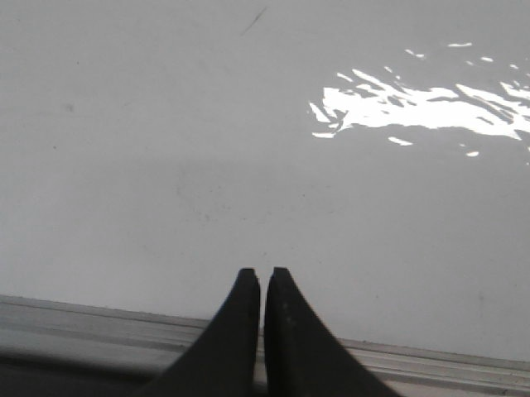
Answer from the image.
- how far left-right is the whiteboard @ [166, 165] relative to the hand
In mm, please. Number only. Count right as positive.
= -38
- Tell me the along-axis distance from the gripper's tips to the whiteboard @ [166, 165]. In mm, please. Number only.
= 57
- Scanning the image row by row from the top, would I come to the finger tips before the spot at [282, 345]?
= yes
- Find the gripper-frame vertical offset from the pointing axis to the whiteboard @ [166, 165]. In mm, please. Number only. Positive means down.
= -21
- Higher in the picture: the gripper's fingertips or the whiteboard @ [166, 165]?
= the whiteboard @ [166, 165]
